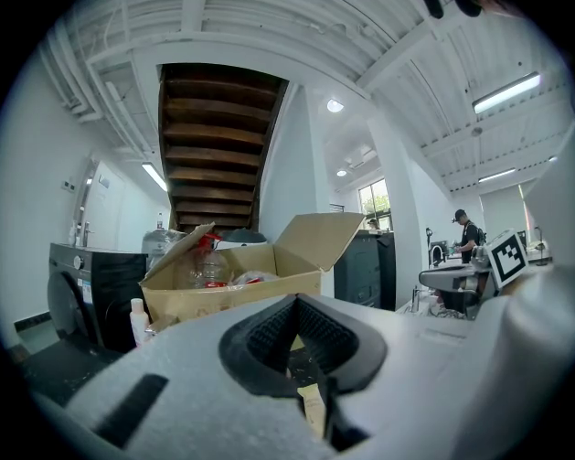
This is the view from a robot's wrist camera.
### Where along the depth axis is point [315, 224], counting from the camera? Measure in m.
0.664 meters or so.

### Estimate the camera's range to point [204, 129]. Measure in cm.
116.8 centimeters from the camera.

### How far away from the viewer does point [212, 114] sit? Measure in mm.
That's 1069 millimeters.

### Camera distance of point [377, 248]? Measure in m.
It's roughly 1.081 meters from the lens.

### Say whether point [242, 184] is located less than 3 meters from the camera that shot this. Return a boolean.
true

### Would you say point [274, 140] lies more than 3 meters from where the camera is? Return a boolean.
false

